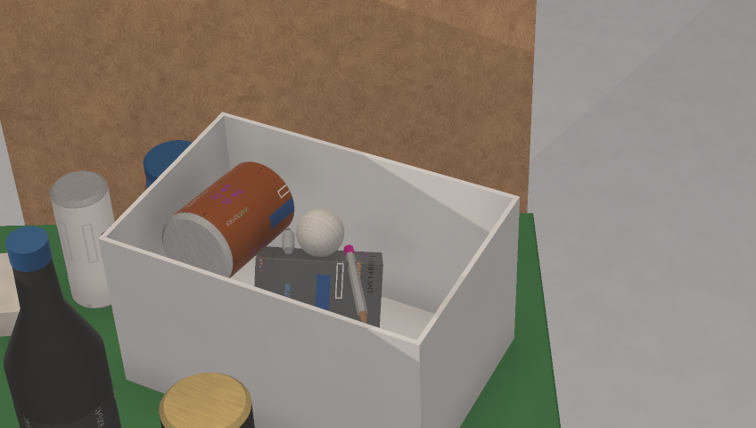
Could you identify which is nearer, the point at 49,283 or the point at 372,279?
the point at 49,283

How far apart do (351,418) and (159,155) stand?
1.115 feet

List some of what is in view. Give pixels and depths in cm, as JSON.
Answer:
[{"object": "pencil", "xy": [356, 283], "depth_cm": 127.1}]

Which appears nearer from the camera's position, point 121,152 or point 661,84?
point 121,152

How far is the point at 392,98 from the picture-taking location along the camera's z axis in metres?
1.619

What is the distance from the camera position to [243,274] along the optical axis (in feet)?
4.795

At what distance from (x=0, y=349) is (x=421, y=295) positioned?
399 millimetres

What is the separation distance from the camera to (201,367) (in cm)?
129.4

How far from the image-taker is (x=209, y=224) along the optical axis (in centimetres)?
126.5

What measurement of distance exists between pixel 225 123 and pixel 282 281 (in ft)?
0.589

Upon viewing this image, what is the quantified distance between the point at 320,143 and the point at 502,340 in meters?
0.244

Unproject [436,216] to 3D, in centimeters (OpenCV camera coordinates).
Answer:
(5.2, 0.2, 133.2)

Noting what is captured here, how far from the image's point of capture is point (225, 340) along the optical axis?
1.254 m

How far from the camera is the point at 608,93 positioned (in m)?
3.137

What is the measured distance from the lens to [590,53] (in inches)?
128.07

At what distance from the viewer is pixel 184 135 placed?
165.1 cm

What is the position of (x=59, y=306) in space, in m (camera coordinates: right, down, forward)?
(-0.232, 0.067, 1.082)

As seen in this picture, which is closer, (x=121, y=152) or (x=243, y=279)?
(x=243, y=279)
